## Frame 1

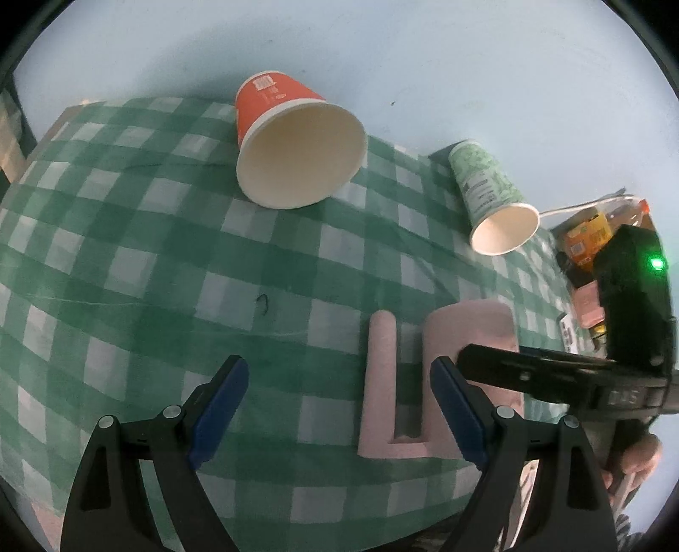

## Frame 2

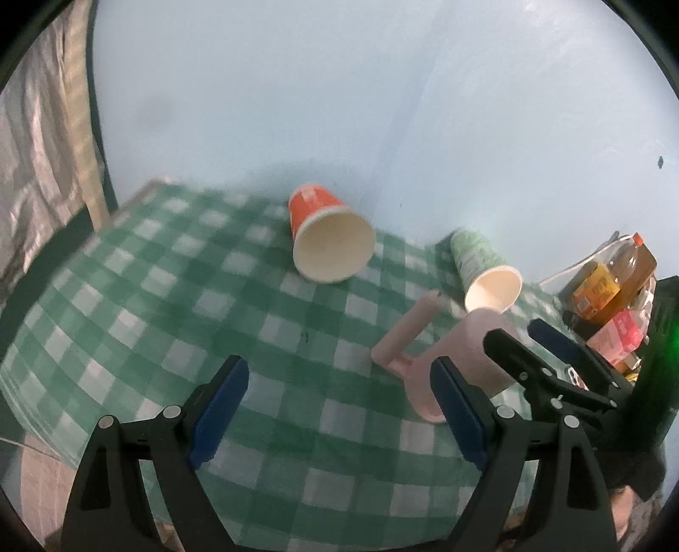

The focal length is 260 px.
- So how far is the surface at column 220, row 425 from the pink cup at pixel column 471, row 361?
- It's about 15.5 centimetres.
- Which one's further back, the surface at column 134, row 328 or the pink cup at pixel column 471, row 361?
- I think the surface at column 134, row 328.
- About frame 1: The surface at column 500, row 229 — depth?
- Close to 27.1 centimetres.
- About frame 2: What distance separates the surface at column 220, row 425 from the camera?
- That's 7.6 centimetres.
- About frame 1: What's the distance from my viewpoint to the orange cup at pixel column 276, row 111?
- Roughly 11.4 centimetres from the viewpoint.
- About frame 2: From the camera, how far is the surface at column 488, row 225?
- Roughly 37.4 centimetres.
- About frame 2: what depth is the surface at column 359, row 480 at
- Maybe 16.1 centimetres.
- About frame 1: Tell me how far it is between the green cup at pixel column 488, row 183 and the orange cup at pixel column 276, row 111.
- Straight line: 22.0 centimetres.
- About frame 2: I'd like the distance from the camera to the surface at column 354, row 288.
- Approximately 29.6 centimetres.
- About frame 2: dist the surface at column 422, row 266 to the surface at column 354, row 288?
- approx 12.6 centimetres
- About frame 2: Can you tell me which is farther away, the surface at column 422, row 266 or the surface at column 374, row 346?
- It would be the surface at column 422, row 266.
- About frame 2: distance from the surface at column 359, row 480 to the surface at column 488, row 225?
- 40.5 centimetres or so.
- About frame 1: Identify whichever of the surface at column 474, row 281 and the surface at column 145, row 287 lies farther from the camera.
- The surface at column 474, row 281 lies farther out.
